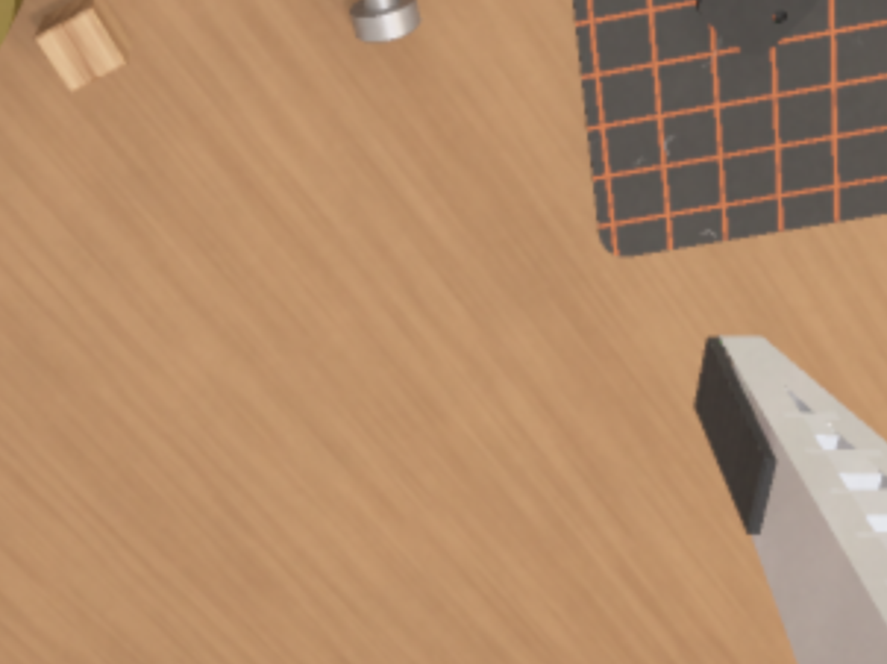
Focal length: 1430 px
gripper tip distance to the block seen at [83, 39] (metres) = 0.261
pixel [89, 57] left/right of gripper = left
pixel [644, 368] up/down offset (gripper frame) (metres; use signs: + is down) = 0.181
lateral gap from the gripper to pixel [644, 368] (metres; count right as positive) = 0.119
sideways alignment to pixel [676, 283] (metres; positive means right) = 0.125
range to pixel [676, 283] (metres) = 0.450
